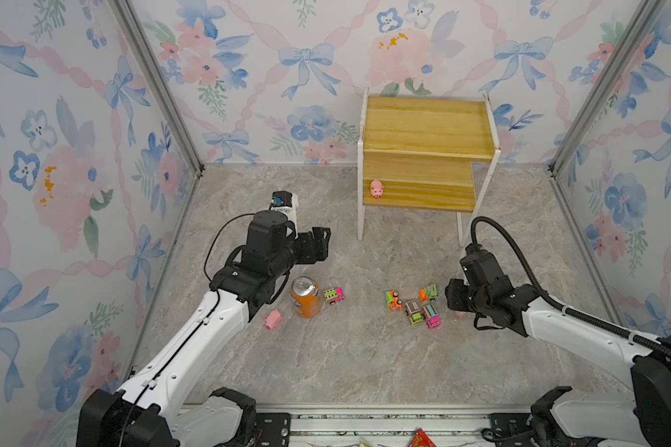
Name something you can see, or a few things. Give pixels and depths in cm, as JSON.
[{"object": "pink pig toy", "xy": [274, 317], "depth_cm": 89.1}, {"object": "wooden two-tier shelf", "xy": [439, 154], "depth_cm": 79.7}, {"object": "grey green toy truck", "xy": [415, 312], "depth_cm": 88.8}, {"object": "pink green toy truck", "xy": [333, 295], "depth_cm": 91.7}, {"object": "orange soda can", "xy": [305, 296], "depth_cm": 83.5}]
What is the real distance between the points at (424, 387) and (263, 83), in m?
0.86
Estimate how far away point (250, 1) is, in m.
0.87
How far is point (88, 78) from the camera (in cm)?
76.9
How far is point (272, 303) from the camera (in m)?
0.59
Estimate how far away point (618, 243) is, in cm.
99.2
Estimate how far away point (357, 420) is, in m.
0.79
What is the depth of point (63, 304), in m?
0.68
